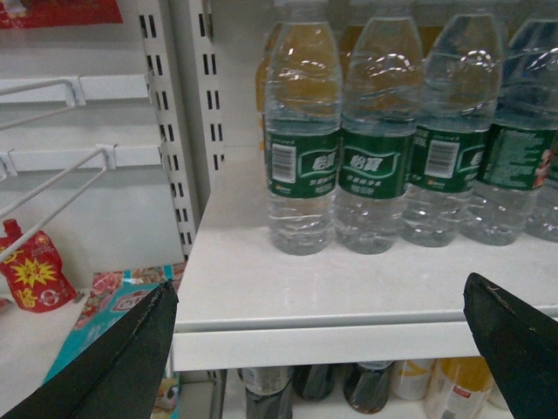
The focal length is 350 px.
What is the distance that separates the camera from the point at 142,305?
0.283ft

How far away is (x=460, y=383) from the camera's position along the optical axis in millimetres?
428

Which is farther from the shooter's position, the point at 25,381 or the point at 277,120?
the point at 25,381

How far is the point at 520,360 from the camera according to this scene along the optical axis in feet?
0.264

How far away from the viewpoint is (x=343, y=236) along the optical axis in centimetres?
34.1

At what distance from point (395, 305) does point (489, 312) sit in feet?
0.648

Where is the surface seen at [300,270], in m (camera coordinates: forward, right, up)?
(0.320, 0.013, -0.046)

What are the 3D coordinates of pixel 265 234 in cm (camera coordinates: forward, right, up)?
(37.4, -2.1, -1.6)

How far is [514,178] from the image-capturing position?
0.306 meters

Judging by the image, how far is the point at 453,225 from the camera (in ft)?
1.102

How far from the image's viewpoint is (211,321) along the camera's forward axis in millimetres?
268

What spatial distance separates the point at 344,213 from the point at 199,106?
13.59 inches

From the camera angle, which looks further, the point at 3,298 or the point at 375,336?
the point at 3,298

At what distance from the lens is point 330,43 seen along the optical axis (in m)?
0.265

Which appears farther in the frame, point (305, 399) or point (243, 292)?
point (305, 399)

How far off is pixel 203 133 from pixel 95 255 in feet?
1.000

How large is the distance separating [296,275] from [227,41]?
0.353m

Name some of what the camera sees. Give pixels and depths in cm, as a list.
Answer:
- white shelf (349, 289): 29.6 cm
